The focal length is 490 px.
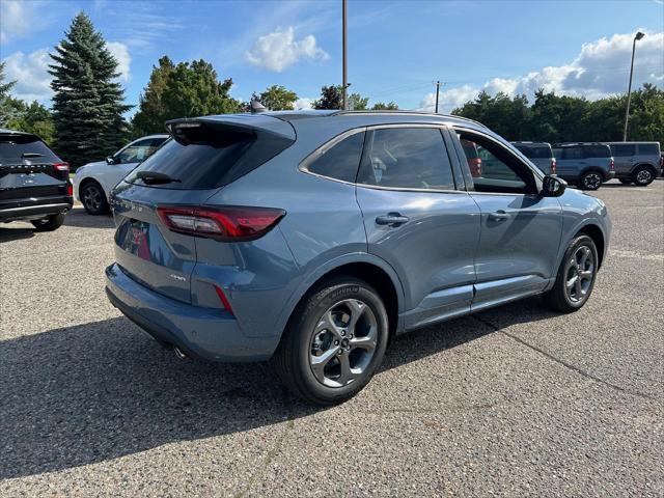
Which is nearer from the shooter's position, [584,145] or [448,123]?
[448,123]

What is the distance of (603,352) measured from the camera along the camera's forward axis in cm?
385

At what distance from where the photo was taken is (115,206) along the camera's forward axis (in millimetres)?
3293

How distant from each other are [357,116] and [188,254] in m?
1.45

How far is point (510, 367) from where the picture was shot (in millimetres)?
3572

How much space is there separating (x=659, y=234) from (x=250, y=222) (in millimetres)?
9353

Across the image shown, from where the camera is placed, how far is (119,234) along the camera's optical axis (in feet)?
10.7

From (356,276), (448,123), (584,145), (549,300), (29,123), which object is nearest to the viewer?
(356,276)

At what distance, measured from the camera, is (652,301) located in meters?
5.11

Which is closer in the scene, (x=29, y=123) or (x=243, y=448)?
(x=243, y=448)

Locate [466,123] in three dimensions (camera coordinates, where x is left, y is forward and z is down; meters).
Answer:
(-1.06, 3.84, -0.98)

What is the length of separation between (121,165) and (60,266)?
442 cm

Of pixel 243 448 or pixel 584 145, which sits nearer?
pixel 243 448

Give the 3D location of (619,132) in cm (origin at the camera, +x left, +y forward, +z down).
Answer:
(-3357, 5694, -1361)

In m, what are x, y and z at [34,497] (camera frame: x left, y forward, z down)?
(1.35, 2.21, 1.13)

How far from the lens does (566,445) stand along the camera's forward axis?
8.73 feet

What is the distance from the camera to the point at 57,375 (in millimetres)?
3346

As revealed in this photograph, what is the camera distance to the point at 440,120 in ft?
12.0

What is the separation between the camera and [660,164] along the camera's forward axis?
22.7 m

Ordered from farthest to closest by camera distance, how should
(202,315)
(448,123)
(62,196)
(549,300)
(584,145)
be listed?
(584,145), (62,196), (549,300), (448,123), (202,315)

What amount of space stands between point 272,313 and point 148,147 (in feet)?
28.8

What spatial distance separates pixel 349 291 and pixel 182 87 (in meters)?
47.5

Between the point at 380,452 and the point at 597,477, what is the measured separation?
107 centimetres
